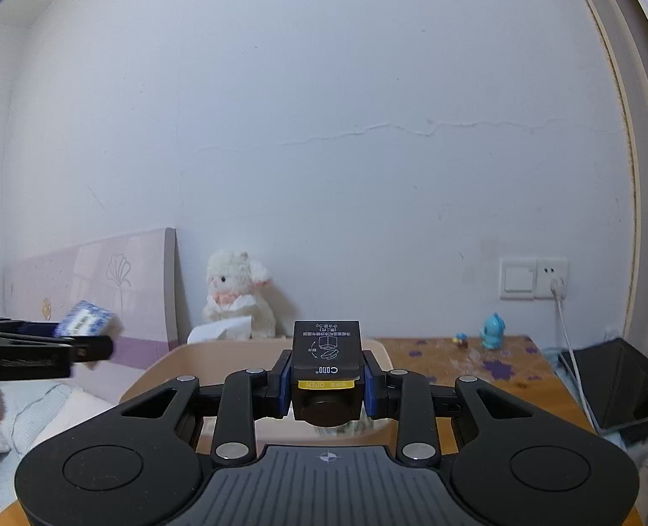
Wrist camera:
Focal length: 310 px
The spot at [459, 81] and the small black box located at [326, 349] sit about 666 mm from each other.
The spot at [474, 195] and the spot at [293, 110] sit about 427 mm from each other.
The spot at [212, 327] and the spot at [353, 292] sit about 306 mm from each other.
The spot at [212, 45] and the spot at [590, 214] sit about 1018 mm from each other.
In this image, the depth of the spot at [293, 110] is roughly 648 mm.
